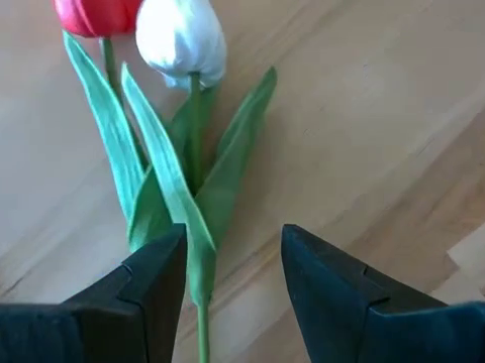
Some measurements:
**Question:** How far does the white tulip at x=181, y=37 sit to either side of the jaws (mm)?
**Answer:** For the white tulip at x=181, y=37: 19 mm to the left.

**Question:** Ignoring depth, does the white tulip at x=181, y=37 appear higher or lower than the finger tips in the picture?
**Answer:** In the picture, the white tulip at x=181, y=37 appears higher than the finger tips.

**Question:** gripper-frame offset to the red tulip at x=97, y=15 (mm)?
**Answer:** In the end effector's own frame, reaching the red tulip at x=97, y=15 takes a move of 49 mm to the left, 72 mm up and 29 mm forward.

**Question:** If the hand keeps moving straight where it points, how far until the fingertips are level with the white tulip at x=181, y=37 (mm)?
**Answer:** About 16 mm along the axis.

